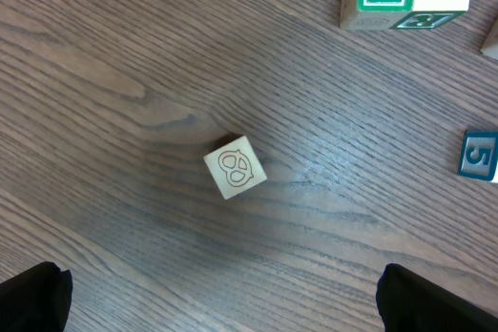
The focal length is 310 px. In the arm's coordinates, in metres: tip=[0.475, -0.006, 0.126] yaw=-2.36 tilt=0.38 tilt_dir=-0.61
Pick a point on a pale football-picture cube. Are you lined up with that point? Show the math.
Pale football-picture cube: at (234, 165)
Going straight down, the gripper lands at: (224, 204)
Offset right in the picture ≈ 0.006 m
Offset up in the picture ≈ 0.030 m
Picture right, in the arm's axes = (cos(yaw), sin(yaw)) = (cos(-2.36), sin(-2.36)) = (-0.710, -0.704)
Picture up, in the arm's axes = (-sin(yaw), cos(yaw)) = (0.704, -0.710)
Move = offset right · picture right + offset up · picture up = 0.006 · (-0.710, -0.704) + 0.030 · (0.704, -0.710) = (0.017, -0.026) m
Goal = tip + move = (0.475, -0.006) + (0.017, -0.026) = (0.492, -0.032) m
Distance to move = √(0.017² + (-0.026)²) = 0.031 m
Lined up (within 0.02 m)? 0.031 ≥ 0.02, so no
